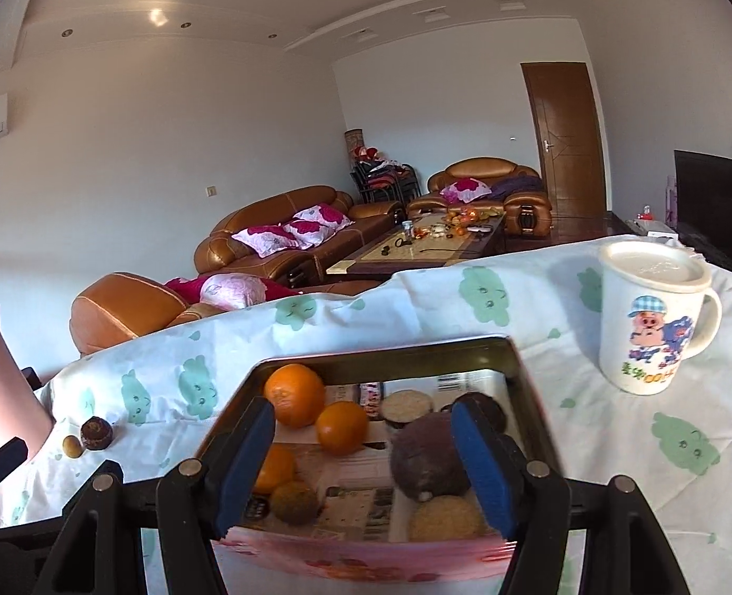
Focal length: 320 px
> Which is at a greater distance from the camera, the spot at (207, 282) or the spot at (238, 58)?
The spot at (238, 58) is farther.
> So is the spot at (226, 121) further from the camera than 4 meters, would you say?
no
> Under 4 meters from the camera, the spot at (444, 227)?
yes
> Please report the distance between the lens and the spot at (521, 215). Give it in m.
2.88 meters, roughly.
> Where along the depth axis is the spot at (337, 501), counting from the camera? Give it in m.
The camera is 0.17 meters from the spot at (337, 501).
